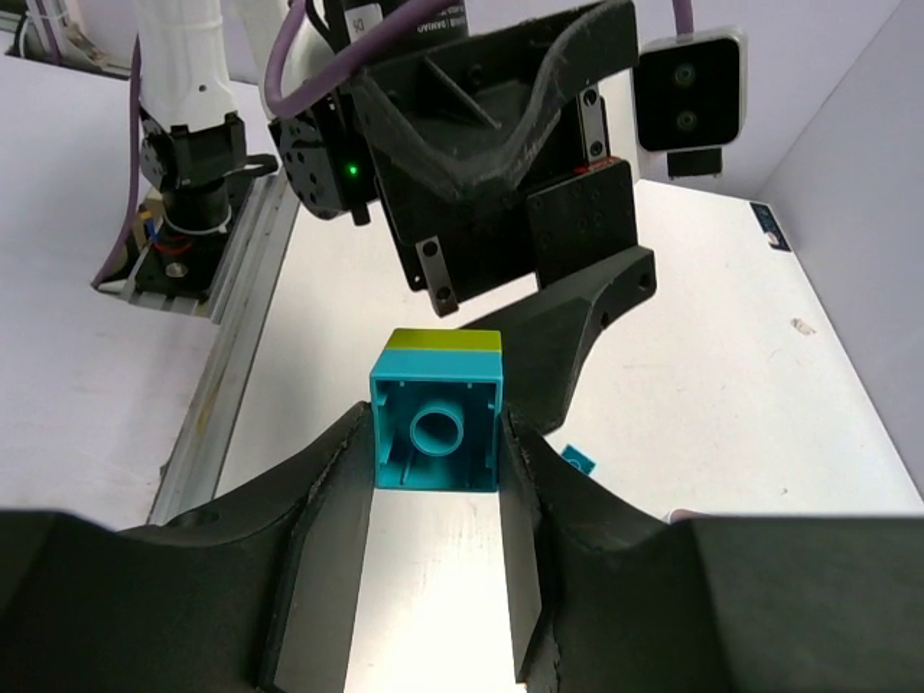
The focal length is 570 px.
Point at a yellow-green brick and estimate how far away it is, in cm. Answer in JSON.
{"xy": [406, 340], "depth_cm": 15.3}
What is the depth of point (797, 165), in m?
0.85
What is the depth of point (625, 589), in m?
0.05
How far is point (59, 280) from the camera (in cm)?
52.8
